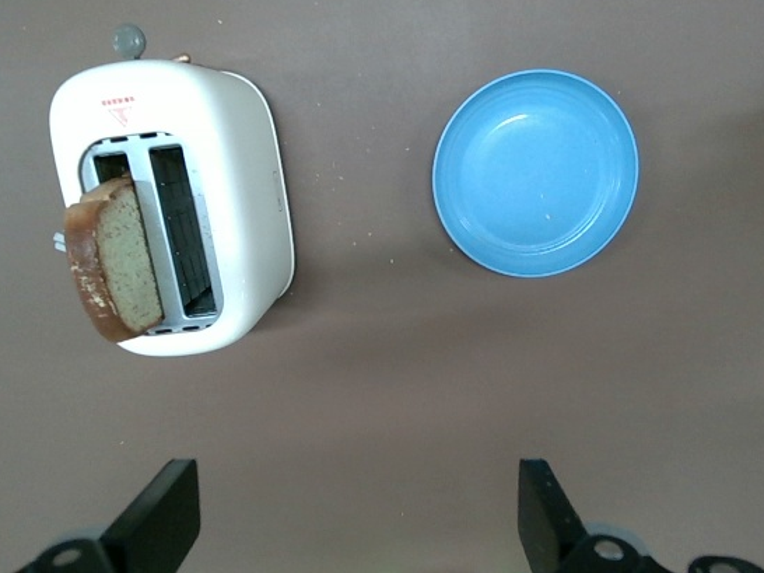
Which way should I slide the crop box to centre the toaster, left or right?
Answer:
Left.
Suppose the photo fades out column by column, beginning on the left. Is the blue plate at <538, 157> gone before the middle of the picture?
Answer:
No.
